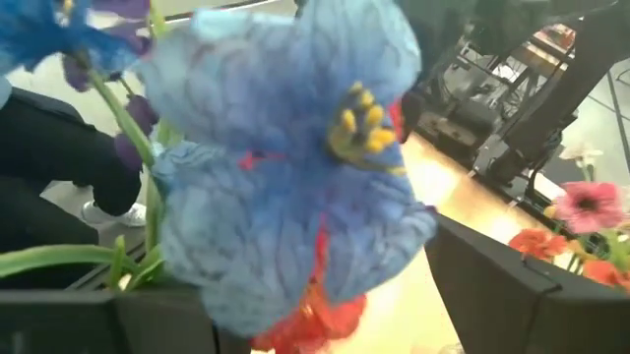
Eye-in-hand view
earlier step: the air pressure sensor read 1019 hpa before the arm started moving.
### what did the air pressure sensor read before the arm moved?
1019 hpa

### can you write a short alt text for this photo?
a wrist camera view of colorful flowers close to the lens, with dark gripper jaws at the bottom and equipment behind.

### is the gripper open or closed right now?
it looks open, with a gap between the two dark jaws.

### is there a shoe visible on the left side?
yes, a light-colored shoe shows near the left edge.

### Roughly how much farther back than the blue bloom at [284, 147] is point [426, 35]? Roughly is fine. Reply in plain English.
The camera's distance to point [426, 35] is greater than its distance to the blue bloom at [284, 147] by 0.16 m.

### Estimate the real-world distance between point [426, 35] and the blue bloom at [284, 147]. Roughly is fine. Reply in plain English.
Point [426, 35] and the blue bloom at [284, 147] sit about 0.21 m from each other.

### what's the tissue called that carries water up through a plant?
xylem

